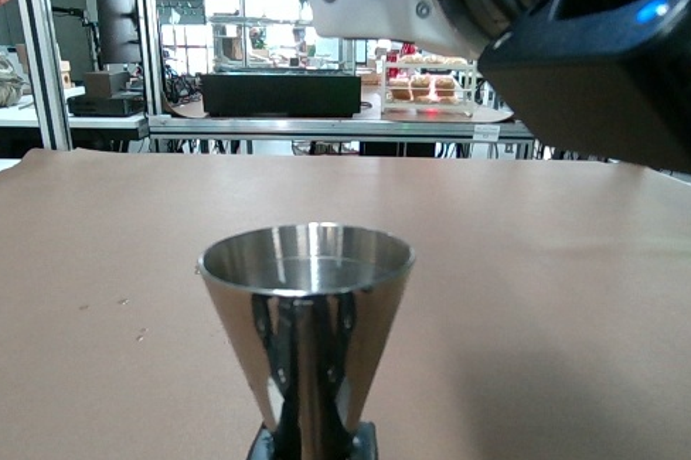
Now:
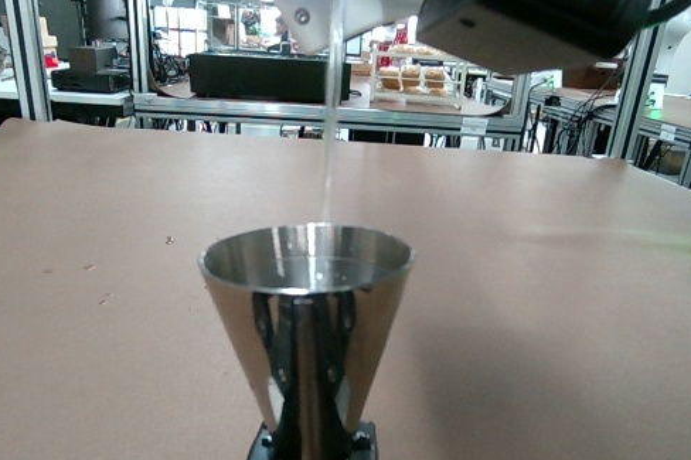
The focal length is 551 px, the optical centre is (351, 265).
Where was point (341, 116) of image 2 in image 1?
[352, 129]
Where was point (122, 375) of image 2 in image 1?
[161, 411]
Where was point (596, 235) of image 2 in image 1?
[618, 244]
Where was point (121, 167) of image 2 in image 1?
[141, 194]
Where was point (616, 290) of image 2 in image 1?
[643, 302]
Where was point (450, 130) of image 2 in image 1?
[462, 138]
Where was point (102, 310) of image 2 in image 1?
[136, 344]
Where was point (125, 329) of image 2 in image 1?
[159, 362]
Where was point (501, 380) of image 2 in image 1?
[535, 402]
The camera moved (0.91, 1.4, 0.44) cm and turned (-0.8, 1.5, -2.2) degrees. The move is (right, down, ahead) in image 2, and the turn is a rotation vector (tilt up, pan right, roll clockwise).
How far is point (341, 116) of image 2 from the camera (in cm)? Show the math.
In image 1: (352, 129)
Lens distortion: small
Without the rotation = (352, 129) rotated by (0.8, -1.5, 2.2) degrees = (343, 121)
Disparity in y = 121 - 116 = 5 px, too small to triangulate
Depth by eye ≈ 165.2 cm
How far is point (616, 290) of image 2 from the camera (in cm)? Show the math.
In image 1: (643, 302)
Lens distortion: small
Without the rotation = (643, 302) rotated by (0.8, -1.5, 2.2) degrees = (623, 305)
Disparity in y = 305 - 290 = 15 px
Pixels from centre = 305 - 265 = 40 px
Depth = (focal length × move down - pixels from centre × move ahead) / disparity = (551 × 1.4 - 40 × 0.44) / 15 = (771.4 - 17.6) / 15 = 753.8 / 15 = 50.3 cm
